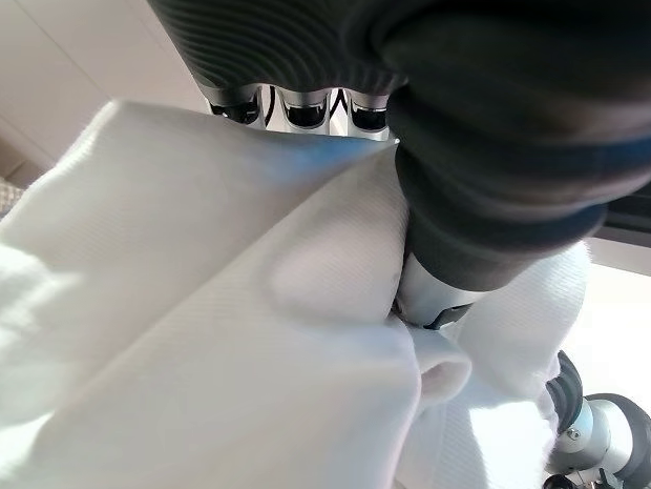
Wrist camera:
How far into the scene is the spot at (310, 128), counting from the camera (cm)? About 12.1 centimetres
The spot at (551, 235) and the spot at (180, 337): distance (cm)? About 9.3 centimetres
distance camera the spot at (623, 464)
Measure in cm. About 24.3 centimetres
Work out how far the spot at (551, 235) is from the camera's viewpoint. Measure in cm. About 6.2 centimetres
What distance separates the spot at (310, 128) from the spot at (84, 274) (cm)? About 8.8 centimetres
depth from camera for the spot at (84, 274)
Measure in cm. About 10.4 centimetres
